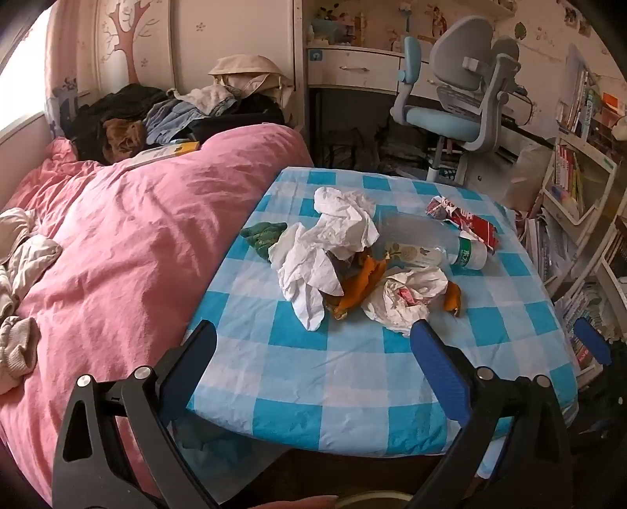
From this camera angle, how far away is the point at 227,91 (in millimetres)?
708

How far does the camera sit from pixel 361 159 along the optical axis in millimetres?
1310

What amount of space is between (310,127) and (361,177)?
832 millimetres

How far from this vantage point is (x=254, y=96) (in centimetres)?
80.3

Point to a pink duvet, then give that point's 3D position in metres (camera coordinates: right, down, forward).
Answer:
(129, 235), at (-0.260, -0.028, 0.271)

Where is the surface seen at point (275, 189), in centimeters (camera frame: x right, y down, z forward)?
(-6.8, -12.3, 43.8)

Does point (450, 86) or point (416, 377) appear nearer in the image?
point (416, 377)

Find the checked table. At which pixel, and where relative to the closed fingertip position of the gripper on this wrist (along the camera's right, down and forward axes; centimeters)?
[313, 376], offset (0.2, 7.4, 6.6)

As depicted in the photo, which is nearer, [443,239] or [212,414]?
[212,414]

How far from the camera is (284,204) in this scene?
404 millimetres

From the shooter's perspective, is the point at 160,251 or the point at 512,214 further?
the point at 512,214

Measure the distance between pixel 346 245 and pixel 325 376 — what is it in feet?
0.44

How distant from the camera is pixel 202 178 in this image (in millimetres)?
386

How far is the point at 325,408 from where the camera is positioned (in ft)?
0.57

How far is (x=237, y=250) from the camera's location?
12.47 inches

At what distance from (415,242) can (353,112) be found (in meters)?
1.45

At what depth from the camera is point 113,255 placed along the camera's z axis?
0.791 ft

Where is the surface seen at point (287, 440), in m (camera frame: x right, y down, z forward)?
(-0.021, 0.153, 0.156)

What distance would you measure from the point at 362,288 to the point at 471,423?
19.5 centimetres
